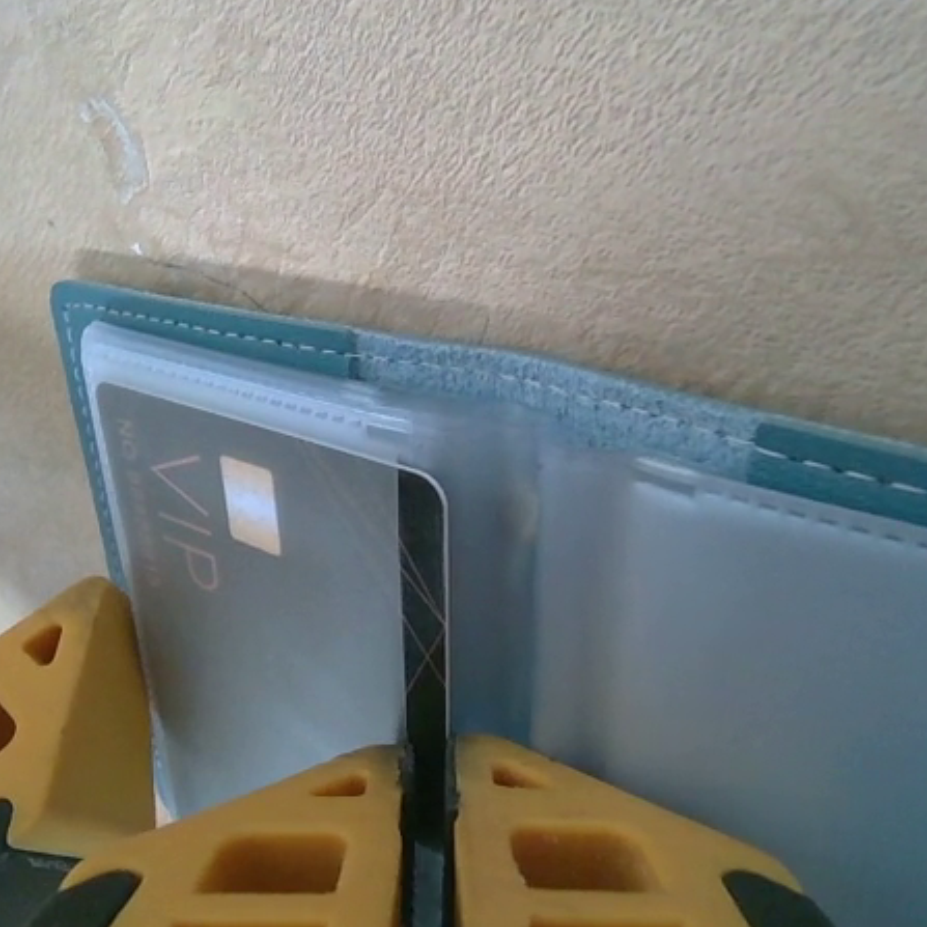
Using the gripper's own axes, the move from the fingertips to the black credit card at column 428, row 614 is 0 cm to the left, 2 cm up and 0 cm forward.
